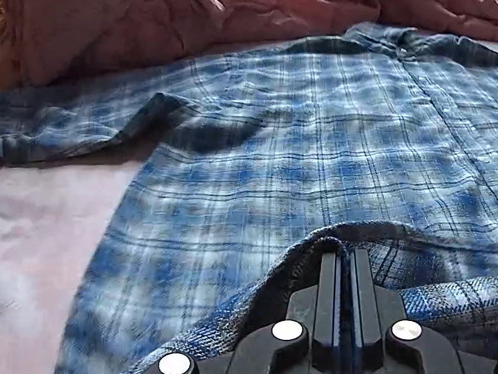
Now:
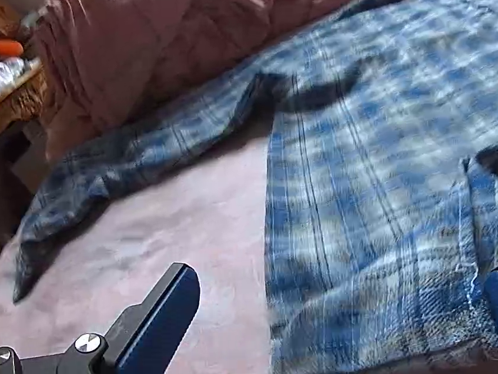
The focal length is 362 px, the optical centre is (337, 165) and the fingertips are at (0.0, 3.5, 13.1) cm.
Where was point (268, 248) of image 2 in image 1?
[79, 291]
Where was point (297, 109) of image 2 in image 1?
[182, 145]
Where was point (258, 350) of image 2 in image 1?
out of view
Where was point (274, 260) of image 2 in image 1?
[79, 306]
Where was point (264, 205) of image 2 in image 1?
[97, 244]
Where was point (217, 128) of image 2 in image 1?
[110, 132]
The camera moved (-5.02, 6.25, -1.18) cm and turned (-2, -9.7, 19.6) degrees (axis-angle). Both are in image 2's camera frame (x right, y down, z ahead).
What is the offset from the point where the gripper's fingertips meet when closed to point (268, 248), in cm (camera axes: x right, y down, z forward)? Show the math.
Match in image 1: (79, 291)
Lens distortion: too large to triangulate
Estimated depth ≈ 19.9 cm
Right of the camera ≈ -3.9 cm
Down from the camera ≈ 4.7 cm
Offset = (right, down, depth) − fingertips = (-3.9, 4.7, 19.9) − (0.0, 3.5, 13.1) = (-3.9, 1.2, 6.8) cm
Would the fingertips close on that exact spot? no
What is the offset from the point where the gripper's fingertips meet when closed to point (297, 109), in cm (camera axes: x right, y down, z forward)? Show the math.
Match in image 1: (182, 145)
Lens distortion: significant, but it mostly cancels in the depth
Without the rotation = (182, 145) rotated by (2, 9.7, -19.6) degrees = (249, 174)
Shift in y = 174 − 109 = 65 px
Pixels from centre = 174 − 165 = 9 px
Depth = (focal length × move down − pixels from centre × move ahead) ÷ shift = (362 × 6.25 − 9 × (-1.18)) ÷ 65 = (2262.5 − (-10.62)) ÷ 65 = 2273.12 ÷ 65 = 35.0 cm
Right of the camera = (x − centre x) × depth ÷ focal length = (297 − 337) × 35.0 ÷ 362 = -3.9 cm
Down from the camera = (y − centre y) × depth ÷ focal length = (109 − 165) × 35.0 ÷ 362 = -5.4 cm
Offset = (right, down, depth) − fingertips = (-3.9, -5.4, 35.0) − (0.0, 3.5, 13.1) = (-3.9, -8.9, 21.9) cm
Would the fingertips close on that exact spot? no
